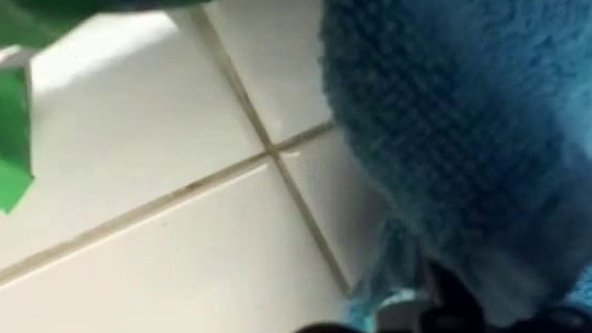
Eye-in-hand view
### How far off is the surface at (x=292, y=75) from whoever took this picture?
The distance from the camera to the surface at (x=292, y=75) is 18.0 centimetres.

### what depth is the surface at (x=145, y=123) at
The camera sees the surface at (x=145, y=123) at a depth of 17.9 centimetres.

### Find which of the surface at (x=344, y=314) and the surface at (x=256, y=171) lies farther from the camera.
Between the surface at (x=344, y=314) and the surface at (x=256, y=171), the greater distance from the camera belongs to the surface at (x=344, y=314).

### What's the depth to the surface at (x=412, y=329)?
The surface at (x=412, y=329) has a depth from the camera of 12.5 centimetres.

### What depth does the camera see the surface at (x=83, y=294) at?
Looking through the camera, the surface at (x=83, y=294) is about 20.7 centimetres away.

